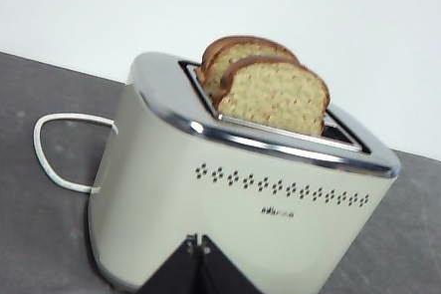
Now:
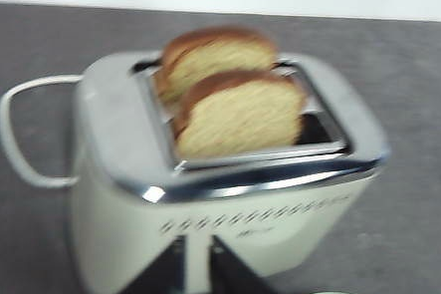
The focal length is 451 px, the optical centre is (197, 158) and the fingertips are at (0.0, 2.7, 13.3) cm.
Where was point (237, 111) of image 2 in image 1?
[270, 91]
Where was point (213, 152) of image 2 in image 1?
[247, 120]
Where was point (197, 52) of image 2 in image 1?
[236, 49]
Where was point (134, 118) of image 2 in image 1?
[181, 82]
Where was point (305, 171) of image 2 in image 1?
[328, 153]
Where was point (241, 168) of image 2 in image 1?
[272, 134]
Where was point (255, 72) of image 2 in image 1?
[287, 61]
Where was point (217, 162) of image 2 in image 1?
[251, 125]
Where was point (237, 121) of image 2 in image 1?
[269, 102]
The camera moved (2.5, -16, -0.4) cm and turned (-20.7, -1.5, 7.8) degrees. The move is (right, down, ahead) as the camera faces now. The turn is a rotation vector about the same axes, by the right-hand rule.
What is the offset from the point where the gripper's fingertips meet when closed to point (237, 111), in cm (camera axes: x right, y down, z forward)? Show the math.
Match in image 1: (270, 91)
Lens distortion: small
With the camera's turn undone = (270, 91) rotated by (20.7, 1.5, -7.8) degrees = (270, -106)
Disparity in y = -106 - 111 = -217 px
Pixels from centre = -106 - 158 = -264 px
Depth = (focal length * move down - pixels from centre * move ahead) / disparity = (451 * (-16) - (-264) * (-0.4)) / (-217) = (-7216 - 105.6) / (-217) = -7321.6 / (-217) = 33.7 cm
Right of the camera = (x - centre x) * depth / focal length = (237 - 197) * 33.7 / 451 = 3.0 cm
Down from the camera = (y - centre y) * depth / focal length = (111 - 158) * 33.7 / 451 = -3.5 cm
From the fingertips = (right, down, depth) - fingertips = (3.0, -3.5, 33.7) - (0.0, 2.7, 13.3) = (3.0, -6.2, 20.4) cm
Would the fingertips close on that exact spot? no
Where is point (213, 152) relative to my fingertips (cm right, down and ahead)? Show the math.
Match in image 1: (247, 120)
Lens distortion: small
With the camera's turn undone = (247, 120) rotated by (20.7, 1.5, -7.8) degrees = (247, -66)
Disparity in y = -66 - 152 = -218 px
Pixels from centre = -66 - 158 = -224 px
Depth = (focal length * move down - pixels from centre * move ahead) / disparity = (451 * (-16) - (-224) * (-0.4)) / (-218) = (-7216 - 89.6) / (-218) = -7305.6 / (-218) = 33.5 cm
Right of the camera = (x - centre x) * depth / focal length = (213 - 197) * 33.5 / 451 = 1.2 cm
Down from the camera = (y - centre y) * depth / focal length = (152 - 158) * 33.5 / 451 = -0.4 cm
From the fingertips = (right, down, depth) - fingertips = (1.2, -0.4, 33.5) - (0.0, 2.7, 13.3) = (1.2, -3.1, 20.2) cm
Would the fingertips close on that exact spot? no
